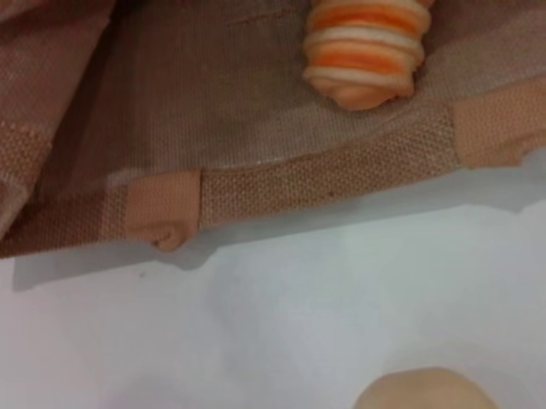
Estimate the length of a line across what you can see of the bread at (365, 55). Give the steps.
Actual size ~ 5.5 cm
Opposite edges: (305, 55), (424, 55)
Apparent size = 424 - 305 = 119 px
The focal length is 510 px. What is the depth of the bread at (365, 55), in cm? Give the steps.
Distance = focal length * actual size / apparent size = 510 * 5.5 / 119 = 23.6 cm
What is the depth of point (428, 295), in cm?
23.3
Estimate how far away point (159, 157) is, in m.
0.269
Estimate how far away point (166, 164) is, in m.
0.266
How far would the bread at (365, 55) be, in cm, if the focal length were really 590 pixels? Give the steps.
Distance = focal length * actual size / apparent size = 590 * 5.5 / 119 = 27.3 cm
